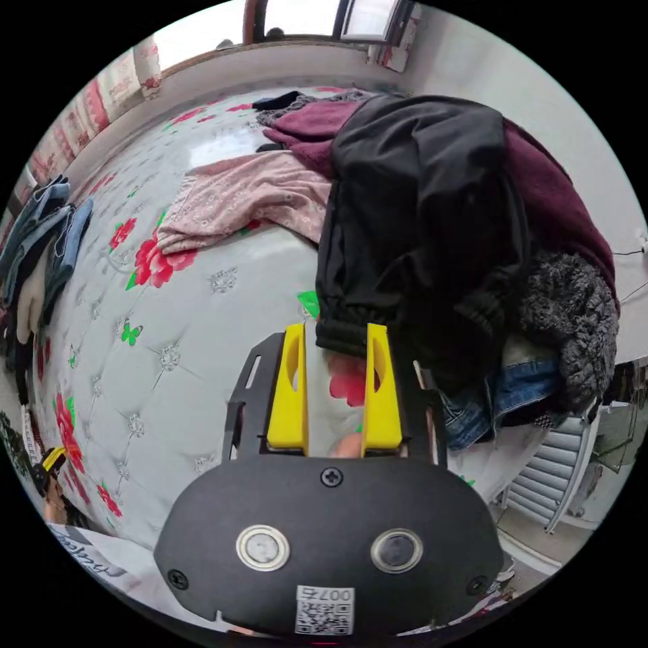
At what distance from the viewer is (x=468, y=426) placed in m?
0.16

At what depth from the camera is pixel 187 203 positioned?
0.22 metres

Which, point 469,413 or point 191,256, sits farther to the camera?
point 191,256

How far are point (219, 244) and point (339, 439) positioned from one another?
0.28m

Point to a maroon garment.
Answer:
(560, 202)

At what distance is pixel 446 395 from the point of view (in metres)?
0.17

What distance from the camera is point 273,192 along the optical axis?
205 mm

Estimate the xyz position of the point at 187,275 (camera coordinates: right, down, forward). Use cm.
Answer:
(-18.2, -7.1, 20.4)

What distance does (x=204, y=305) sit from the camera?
198mm

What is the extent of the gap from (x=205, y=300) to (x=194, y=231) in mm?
106

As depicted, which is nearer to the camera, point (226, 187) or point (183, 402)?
point (183, 402)

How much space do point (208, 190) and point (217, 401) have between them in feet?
1.04

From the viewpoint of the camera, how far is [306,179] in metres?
0.23

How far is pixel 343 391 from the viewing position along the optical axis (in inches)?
7.49

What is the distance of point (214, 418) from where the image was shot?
17.2 cm

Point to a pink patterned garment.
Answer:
(250, 196)

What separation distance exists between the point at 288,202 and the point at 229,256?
10.5 cm

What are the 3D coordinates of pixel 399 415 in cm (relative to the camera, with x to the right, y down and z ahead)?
(2.9, 3.3, 6.6)
